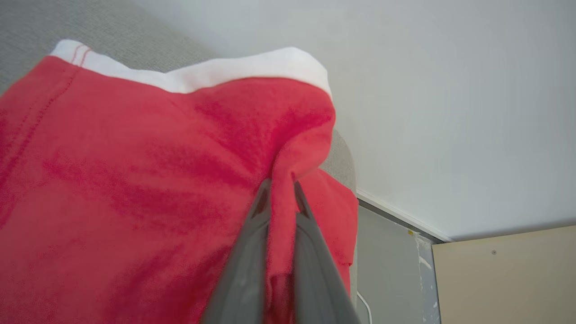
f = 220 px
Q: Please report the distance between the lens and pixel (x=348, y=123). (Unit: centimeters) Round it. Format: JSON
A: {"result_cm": 45}
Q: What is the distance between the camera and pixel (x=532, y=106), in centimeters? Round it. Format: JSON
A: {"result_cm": 35}
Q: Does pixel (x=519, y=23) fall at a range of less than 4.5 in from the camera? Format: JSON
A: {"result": false}
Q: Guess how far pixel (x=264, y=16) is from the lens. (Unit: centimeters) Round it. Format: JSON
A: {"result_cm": 33}
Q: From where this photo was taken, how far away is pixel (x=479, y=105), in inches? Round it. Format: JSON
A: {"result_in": 15}
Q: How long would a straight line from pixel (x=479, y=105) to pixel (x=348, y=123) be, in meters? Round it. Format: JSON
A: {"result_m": 0.22}
